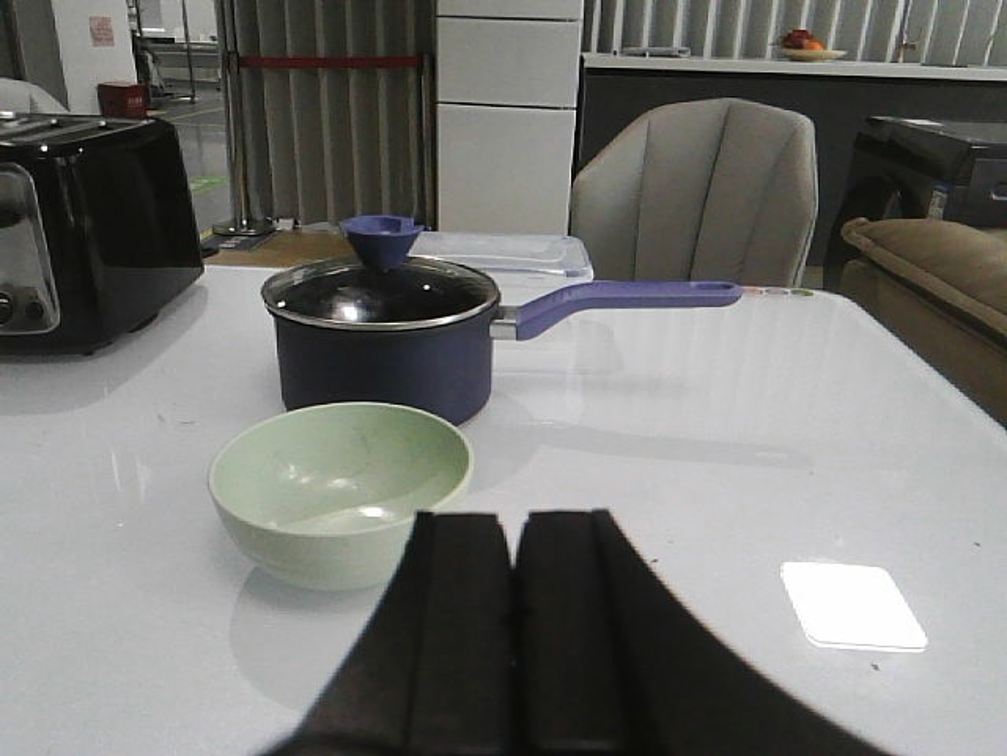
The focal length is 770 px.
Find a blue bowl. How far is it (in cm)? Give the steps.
Location: (383, 240)
Edges: (382, 214), (382, 270)
Apparent size = 270 - 214 = 56 px
Real size ≈ 4.3 cm
Depth = focal length × real size / apparent size = 770 × 4.3 / 56 = 59.1 cm
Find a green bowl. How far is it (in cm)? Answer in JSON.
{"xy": [320, 489], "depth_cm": 47.3}
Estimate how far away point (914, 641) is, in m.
0.380
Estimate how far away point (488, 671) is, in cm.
8.0
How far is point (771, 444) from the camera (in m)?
0.561
